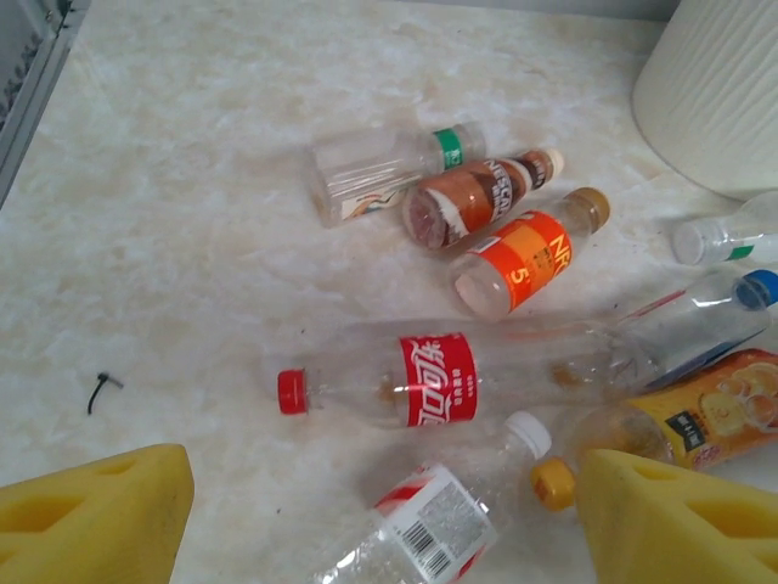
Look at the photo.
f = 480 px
The depth of the cola bottle at (x=438, y=378) is 30.6cm.
The forward distance from the fingertips along the tool axis to the orange-labelled bottle at (x=523, y=260) is 25.8cm.
The sideways and vertical offset from the gripper's axis to the white-capped bottle at (x=426, y=529) is 2.3cm to the right and 16.1cm down.
The left-right offset of the green-banded bottle at (x=376, y=172) with respect to the end effector is 0.7cm to the left.
Distance from the claw tips to the juice bottle at (x=681, y=420) is estimated at 28.8cm.
The side offset from the fingertips to the blue-capped bottle at (x=717, y=310) works out to 28.0cm to the right.
Measured from the fingertips, the brown-labelled bottle at (x=468, y=200) is 31.0cm away.
The left/right displacement of the orange-labelled bottle at (x=523, y=260) relative to the tool tip is 10.2cm to the right.
